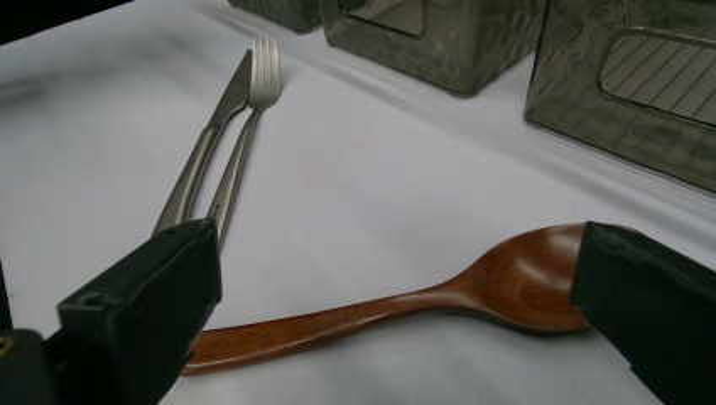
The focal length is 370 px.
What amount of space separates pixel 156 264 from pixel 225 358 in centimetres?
9.2

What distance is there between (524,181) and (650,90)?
113mm

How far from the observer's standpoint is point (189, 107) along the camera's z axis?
0.28 m

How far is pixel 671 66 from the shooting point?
0.23 metres

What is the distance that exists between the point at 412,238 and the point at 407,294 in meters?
0.03

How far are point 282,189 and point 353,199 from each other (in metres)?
0.04

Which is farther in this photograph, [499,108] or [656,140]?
[499,108]

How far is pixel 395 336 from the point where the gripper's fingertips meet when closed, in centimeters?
5.1

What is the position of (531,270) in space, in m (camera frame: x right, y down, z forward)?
(0.067, 0.026, 0.140)

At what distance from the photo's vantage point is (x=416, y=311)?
141 mm

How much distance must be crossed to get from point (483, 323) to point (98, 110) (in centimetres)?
32.6

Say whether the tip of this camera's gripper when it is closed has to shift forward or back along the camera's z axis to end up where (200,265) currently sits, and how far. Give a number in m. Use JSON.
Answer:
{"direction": "back", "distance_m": 0.036}

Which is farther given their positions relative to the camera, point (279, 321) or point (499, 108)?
point (499, 108)

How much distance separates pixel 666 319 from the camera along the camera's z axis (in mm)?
67

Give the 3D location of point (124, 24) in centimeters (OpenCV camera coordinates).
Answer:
(-26.9, -20.8, 42.1)

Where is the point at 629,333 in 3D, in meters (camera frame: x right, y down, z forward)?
(0.056, 0.027, 0.074)

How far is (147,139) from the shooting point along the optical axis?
0.843ft

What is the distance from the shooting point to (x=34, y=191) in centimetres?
23.7

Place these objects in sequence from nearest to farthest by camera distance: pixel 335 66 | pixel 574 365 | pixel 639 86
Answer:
pixel 574 365 → pixel 639 86 → pixel 335 66

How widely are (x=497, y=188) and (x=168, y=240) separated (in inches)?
6.00

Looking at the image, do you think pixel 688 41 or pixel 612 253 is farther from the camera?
pixel 688 41

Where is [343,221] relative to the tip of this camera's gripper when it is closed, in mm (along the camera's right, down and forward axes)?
(-15, 1, 70)

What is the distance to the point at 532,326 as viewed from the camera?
0.13 metres

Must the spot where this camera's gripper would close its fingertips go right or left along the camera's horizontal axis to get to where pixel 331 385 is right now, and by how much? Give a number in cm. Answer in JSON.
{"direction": "left", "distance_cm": 1.8}

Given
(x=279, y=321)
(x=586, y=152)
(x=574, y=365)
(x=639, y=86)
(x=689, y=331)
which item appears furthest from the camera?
(x=639, y=86)

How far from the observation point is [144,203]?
0.21 meters

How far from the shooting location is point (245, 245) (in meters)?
0.18
